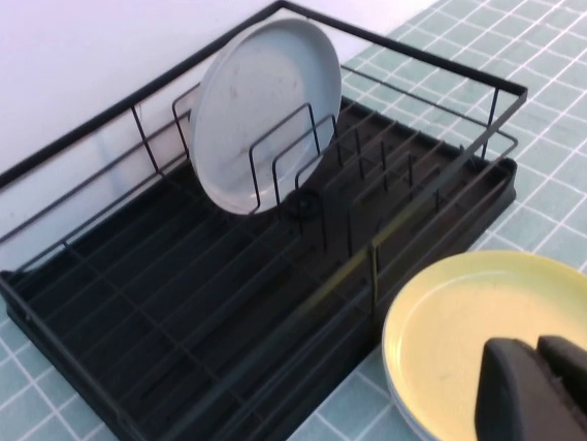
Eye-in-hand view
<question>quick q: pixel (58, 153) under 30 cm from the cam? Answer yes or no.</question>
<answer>No</answer>
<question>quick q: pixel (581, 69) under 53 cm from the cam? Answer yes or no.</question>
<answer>No</answer>
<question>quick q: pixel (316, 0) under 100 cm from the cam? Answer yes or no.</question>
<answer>Yes</answer>
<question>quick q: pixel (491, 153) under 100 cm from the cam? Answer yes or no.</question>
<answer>Yes</answer>
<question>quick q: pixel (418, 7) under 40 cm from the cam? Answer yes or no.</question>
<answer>No</answer>
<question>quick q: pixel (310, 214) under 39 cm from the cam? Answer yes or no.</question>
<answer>No</answer>
